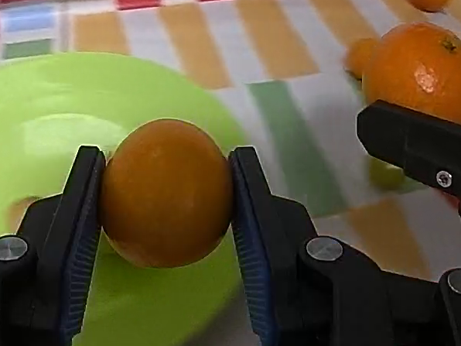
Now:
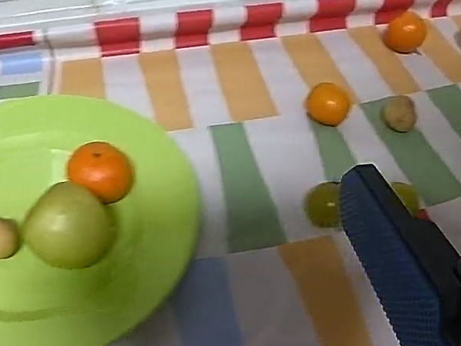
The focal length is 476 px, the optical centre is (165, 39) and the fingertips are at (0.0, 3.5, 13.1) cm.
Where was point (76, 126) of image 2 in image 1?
[105, 86]
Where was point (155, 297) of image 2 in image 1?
[227, 282]
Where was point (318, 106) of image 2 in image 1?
[358, 63]
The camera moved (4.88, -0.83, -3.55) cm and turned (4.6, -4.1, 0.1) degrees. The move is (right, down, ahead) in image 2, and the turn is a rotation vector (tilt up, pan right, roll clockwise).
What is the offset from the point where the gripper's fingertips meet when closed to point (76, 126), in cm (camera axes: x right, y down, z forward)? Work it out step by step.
Same point in image 1: (105, 86)
Lens distortion: small
Corrected for the turn = (105, 86) rotated by (-4.6, 4.1, -0.1) degrees = (139, 125)
Parallax in x = 139 − 76 = 63 px
Pixels from centre = 139 − 165 = -26 px
Depth = (focal length × move right − pixels from centre × move ahead) ÷ parallax = (476 × 4.88 − (-26) × (-3.55)) ÷ 63 = (2322.88 − 92.3) ÷ 63 = 2230.58 ÷ 63 = 35.4 cm
Right of the camera ≈ -6.7 cm
Down from the camera ≈ 6.6 cm
From the fingertips = (right, down, depth) − fingertips = (-6.7, 6.6, 35.4) − (0.0, 3.5, 13.1) = (-6.7, 3.1, 22.3) cm
Between the fingers? no
